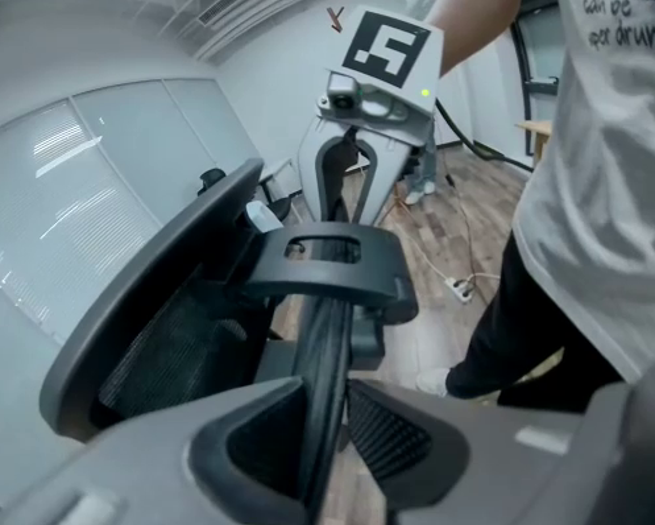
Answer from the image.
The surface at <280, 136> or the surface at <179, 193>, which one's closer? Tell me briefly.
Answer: The nearer one is the surface at <179, 193>.
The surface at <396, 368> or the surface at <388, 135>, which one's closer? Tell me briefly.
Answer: The nearer one is the surface at <388, 135>.
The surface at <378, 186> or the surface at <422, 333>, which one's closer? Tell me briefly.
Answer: The nearer one is the surface at <378, 186>.
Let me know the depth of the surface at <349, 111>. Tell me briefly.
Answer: Maybe 16.2 cm.
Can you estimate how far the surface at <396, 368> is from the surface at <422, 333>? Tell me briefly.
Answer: Close to 26.3 cm.
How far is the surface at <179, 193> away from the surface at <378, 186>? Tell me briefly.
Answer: Approximately 231.1 cm.
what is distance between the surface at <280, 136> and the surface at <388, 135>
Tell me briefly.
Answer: I'd say 382.1 cm.
